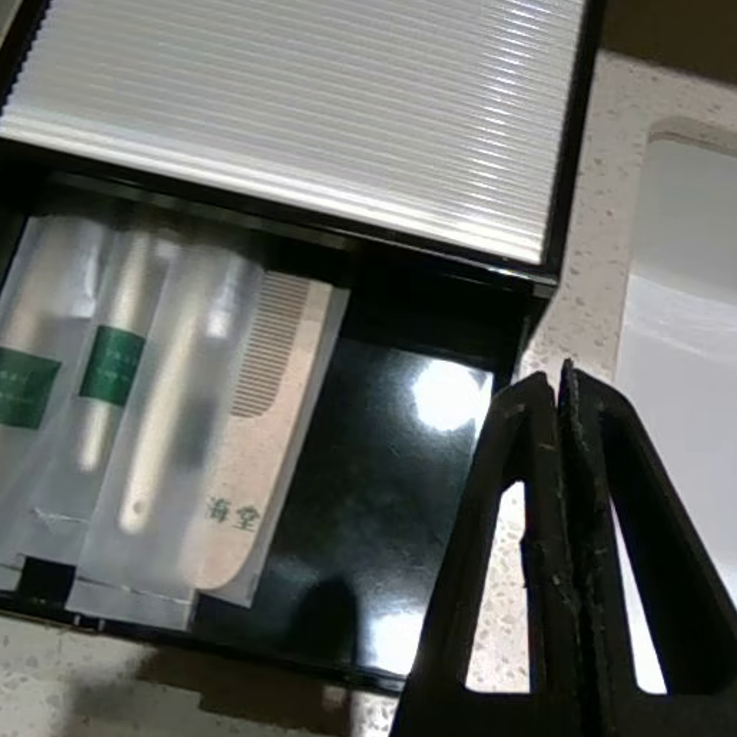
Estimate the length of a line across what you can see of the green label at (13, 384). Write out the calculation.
Actual size ≈ 2.7 cm
Edge pixels: (2, 423), (23, 353)
Apparent size = sqrt((23 - 2)^2 + (423 - 353)^2) = 73 px
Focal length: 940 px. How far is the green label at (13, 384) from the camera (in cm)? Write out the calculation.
Distance = focal length * actual size / apparent size = 940 * 2.7 / 73 = 34.8 cm
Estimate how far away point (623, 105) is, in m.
0.459
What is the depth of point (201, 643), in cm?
31.2
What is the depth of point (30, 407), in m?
0.340
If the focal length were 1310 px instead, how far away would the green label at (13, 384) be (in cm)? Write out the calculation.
Distance = focal length * actual size / apparent size = 1310 * 2.7 / 73 = 48.5 cm
